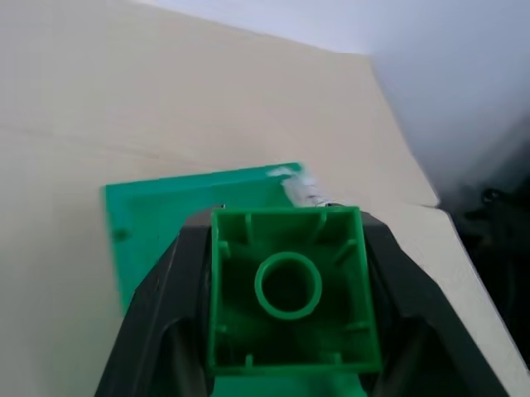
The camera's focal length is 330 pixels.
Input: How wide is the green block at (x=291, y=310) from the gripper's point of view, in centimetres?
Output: 3.0 centimetres.
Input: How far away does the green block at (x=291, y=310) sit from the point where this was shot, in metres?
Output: 0.071 metres.
